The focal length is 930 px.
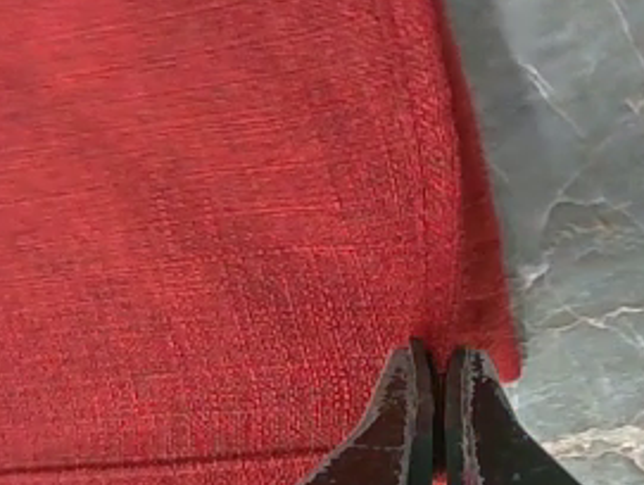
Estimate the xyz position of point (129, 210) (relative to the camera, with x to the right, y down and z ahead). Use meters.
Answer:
(-0.035, -0.006, 0.178)

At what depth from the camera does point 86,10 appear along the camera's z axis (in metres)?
0.17

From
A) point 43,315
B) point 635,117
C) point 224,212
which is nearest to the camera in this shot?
point 635,117

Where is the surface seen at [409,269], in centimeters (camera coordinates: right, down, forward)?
(1.6, 0.5, 16.5)

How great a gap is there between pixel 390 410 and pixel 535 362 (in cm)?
7.2

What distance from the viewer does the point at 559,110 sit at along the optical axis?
0.15 metres

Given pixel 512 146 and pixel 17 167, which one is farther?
pixel 17 167

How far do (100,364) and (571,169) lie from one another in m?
0.10

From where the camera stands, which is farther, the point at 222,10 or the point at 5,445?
the point at 5,445

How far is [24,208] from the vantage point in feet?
0.61

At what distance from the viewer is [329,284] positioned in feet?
0.56

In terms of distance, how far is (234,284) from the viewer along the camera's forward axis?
176 millimetres

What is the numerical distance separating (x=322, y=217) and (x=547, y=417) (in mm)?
62

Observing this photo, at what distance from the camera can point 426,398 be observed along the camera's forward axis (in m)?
0.12

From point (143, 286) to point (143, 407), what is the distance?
0.086ft

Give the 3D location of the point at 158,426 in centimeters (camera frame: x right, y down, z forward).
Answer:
(-3.2, 3.7, 19.3)

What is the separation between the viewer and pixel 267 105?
0.16 m

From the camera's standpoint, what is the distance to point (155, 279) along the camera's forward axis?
181 millimetres

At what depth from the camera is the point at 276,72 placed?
159 millimetres

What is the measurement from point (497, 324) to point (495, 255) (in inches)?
0.55

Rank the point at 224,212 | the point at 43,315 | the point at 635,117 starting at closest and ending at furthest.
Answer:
the point at 635,117
the point at 224,212
the point at 43,315

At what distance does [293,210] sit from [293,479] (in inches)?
2.16

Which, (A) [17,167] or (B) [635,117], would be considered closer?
(B) [635,117]
